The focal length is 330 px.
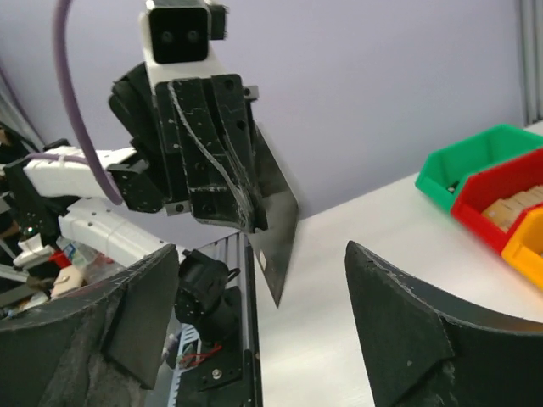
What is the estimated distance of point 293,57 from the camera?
2.187ft

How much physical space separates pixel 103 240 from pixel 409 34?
2.241ft

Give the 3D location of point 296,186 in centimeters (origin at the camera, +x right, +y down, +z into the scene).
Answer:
(6.0, -4.8, 79.0)

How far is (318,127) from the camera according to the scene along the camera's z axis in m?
0.734

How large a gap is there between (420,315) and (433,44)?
0.764 metres

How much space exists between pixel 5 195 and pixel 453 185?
2.445 feet

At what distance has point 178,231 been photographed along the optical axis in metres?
0.813

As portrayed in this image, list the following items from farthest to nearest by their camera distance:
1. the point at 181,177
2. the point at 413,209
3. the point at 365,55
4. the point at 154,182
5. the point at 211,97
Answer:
the point at 365,55 > the point at 413,209 > the point at 154,182 > the point at 181,177 > the point at 211,97

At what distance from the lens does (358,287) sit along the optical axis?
0.124 meters

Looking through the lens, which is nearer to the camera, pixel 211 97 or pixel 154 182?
pixel 211 97

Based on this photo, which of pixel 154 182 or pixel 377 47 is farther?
pixel 377 47

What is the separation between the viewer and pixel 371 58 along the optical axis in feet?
2.231

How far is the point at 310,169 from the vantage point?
776mm

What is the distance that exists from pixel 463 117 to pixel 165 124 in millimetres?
747

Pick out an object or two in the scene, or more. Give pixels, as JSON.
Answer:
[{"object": "card", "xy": [278, 225]}]

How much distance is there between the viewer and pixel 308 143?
748mm

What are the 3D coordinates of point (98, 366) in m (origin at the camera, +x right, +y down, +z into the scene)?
(-0.038, 0.036, 0.073)

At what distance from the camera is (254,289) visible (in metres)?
0.620
